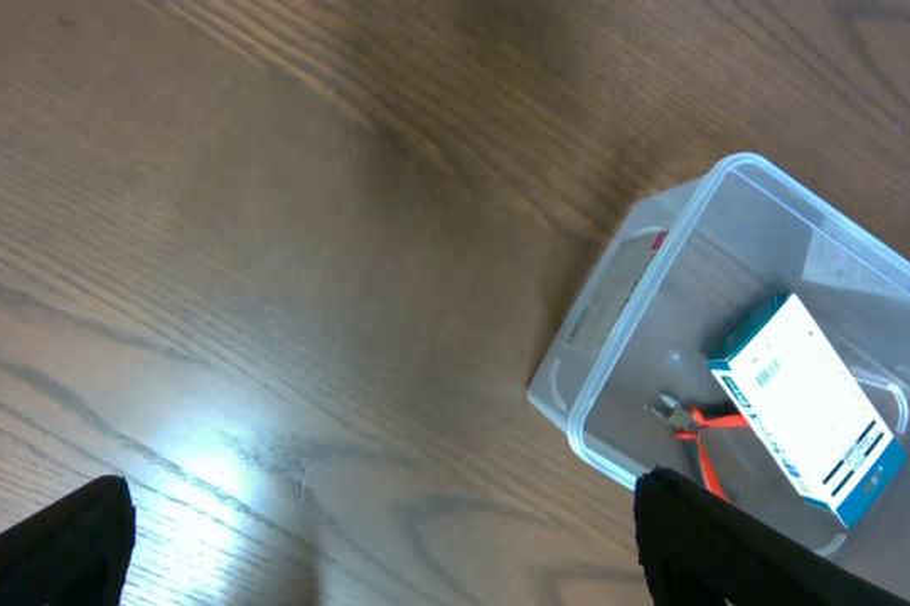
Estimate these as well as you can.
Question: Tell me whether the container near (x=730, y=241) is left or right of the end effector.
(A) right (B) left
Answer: (A) right

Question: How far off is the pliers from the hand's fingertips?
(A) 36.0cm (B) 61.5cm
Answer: (A) 36.0cm

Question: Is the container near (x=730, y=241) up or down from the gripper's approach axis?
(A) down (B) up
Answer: (A) down

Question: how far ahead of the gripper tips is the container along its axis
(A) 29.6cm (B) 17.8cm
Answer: (A) 29.6cm

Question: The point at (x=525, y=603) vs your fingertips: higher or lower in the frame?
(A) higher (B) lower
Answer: (B) lower

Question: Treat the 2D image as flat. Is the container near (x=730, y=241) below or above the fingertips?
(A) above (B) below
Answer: (A) above

